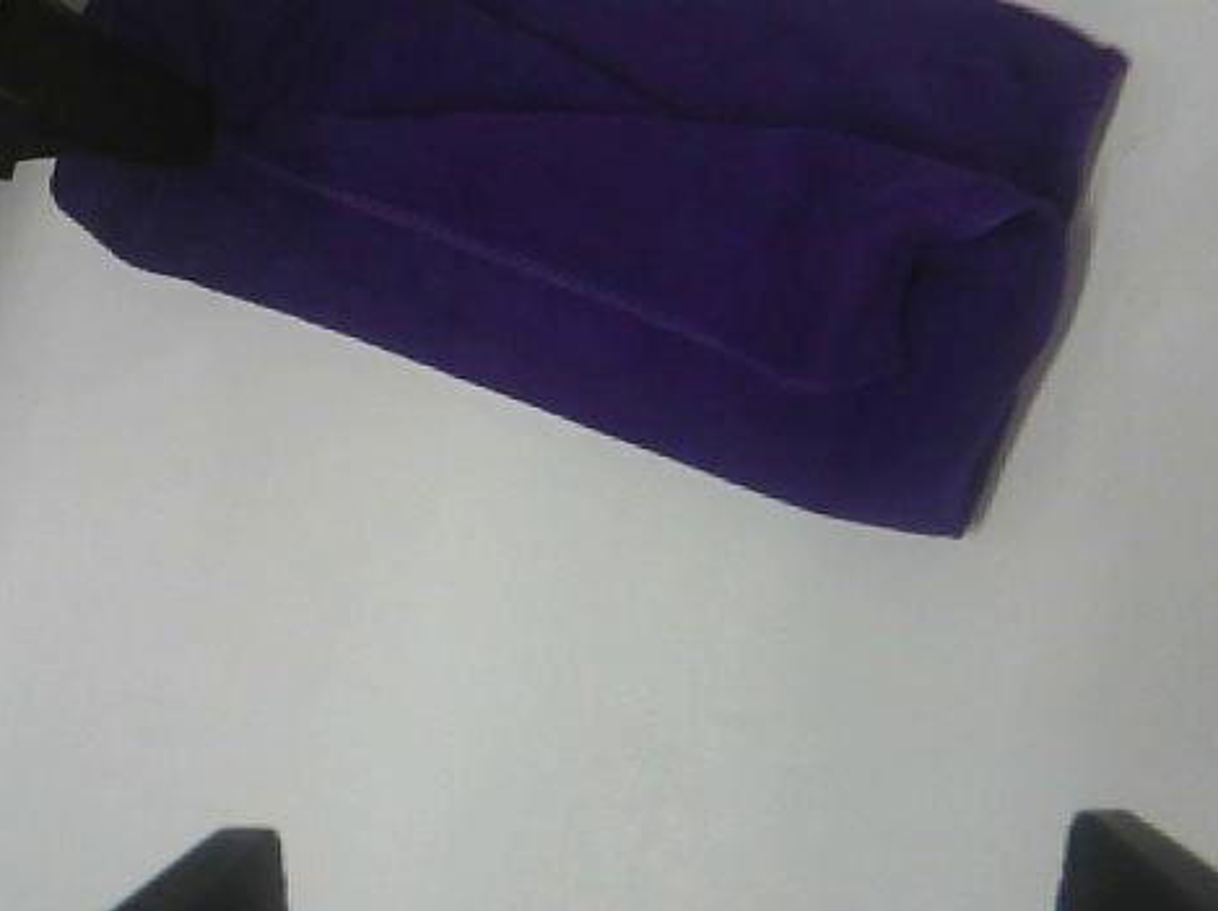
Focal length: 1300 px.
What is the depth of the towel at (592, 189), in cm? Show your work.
Real size ~ 26.1 cm
Opposite edges: (223, 111), (1074, 291)
Size in pixels = sqrt((1074 - 223)**2 + (291 - 111)**2) = 870 px
Distance from the camera = focal length * real size / size in pixels = 1300 * 26.1 / 870 = 39.0 cm
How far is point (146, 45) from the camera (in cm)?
41.0
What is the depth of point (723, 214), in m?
0.358
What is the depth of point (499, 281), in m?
0.379
